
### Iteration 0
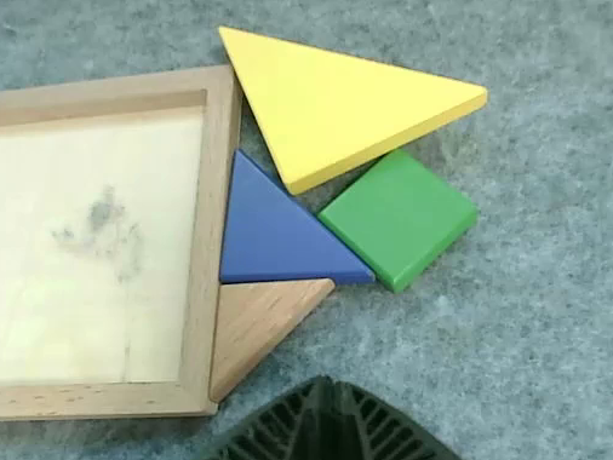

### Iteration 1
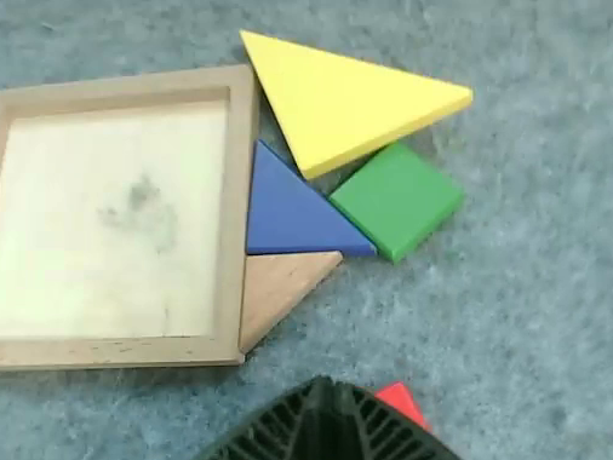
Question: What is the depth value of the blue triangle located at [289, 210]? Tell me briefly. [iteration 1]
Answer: The blue triangle located at [289, 210] sits 19.8cm from the camera.

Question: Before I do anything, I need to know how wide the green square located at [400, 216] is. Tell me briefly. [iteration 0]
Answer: A grasp on the green square located at [400, 216] requires a jaw opening of about 3.4cm.

